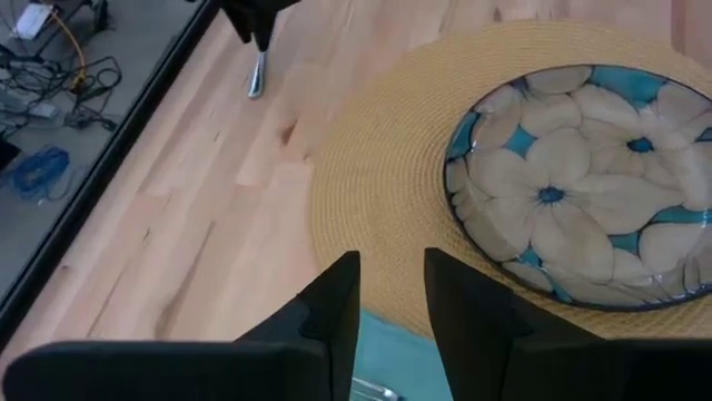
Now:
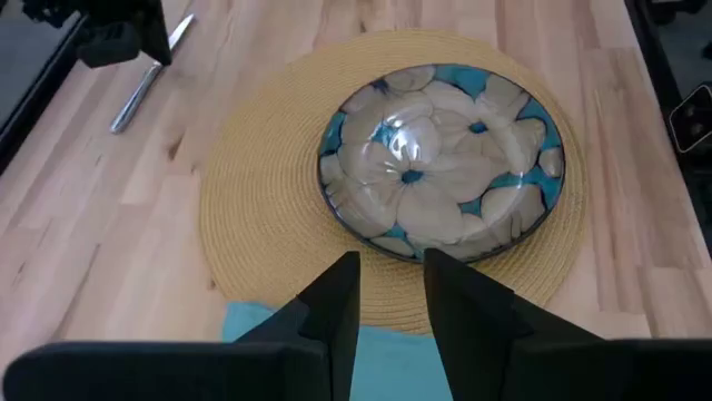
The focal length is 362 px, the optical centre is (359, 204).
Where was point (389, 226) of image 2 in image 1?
[522, 250]
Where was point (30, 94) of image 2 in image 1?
[162, 68]
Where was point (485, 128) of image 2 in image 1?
[651, 147]
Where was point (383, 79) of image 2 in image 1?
[524, 78]
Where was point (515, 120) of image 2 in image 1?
[696, 142]
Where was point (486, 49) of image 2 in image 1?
[659, 48]
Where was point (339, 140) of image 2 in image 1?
[469, 145]
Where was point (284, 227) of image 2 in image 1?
[398, 232]
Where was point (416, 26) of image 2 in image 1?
[563, 15]
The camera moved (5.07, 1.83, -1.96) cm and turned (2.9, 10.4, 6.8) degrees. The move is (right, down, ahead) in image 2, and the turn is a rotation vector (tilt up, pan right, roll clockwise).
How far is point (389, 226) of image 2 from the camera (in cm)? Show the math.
In image 1: (522, 250)
Lens distortion: small
With the camera's turn undone = (522, 250) rotated by (-2.9, -10.4, -6.8) degrees = (454, 250)
Shift in x = 454 − 389 = 65 px
Pixels from centre = 454 − 359 = 95 px
Depth = (focal length × move right − pixels from centre × move ahead) / shift = (362 × 5.07 − 95 × (-1.96)) / 65 = (1835.34 − (-186.2)) / 65 = 2021.54 / 65 = 31.1 cm
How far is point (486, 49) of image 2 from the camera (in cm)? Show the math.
In image 1: (659, 48)
Lens distortion: small
With the camera's turn undone = (659, 48) rotated by (-2.9, -10.4, -6.8) degrees = (541, 59)
Shift in x = 541 − 486 = 55 px
Pixels from centre = 541 − 359 = 182 px
Depth = (focal length × move right − pixels from centre × move ahead) / shift = (362 × 5.07 − 182 × (-1.96)) / 55 = (1835.34 − (-356.72)) / 55 = 2192.06 / 55 = 39.9 cm
